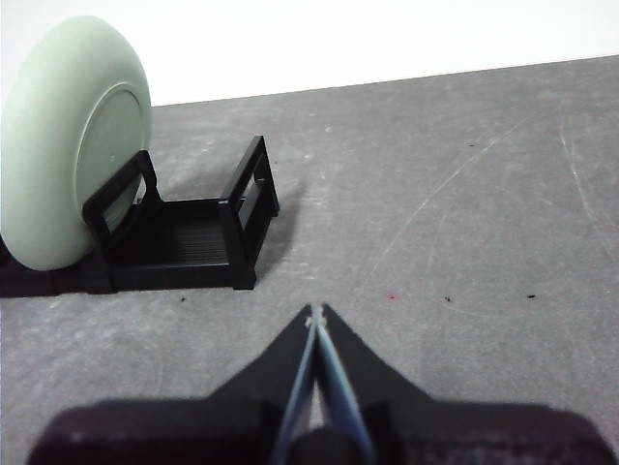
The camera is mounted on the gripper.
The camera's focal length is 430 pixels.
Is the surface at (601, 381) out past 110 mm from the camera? yes
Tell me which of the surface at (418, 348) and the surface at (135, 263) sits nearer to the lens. the surface at (418, 348)
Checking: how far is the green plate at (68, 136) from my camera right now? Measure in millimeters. 282 mm
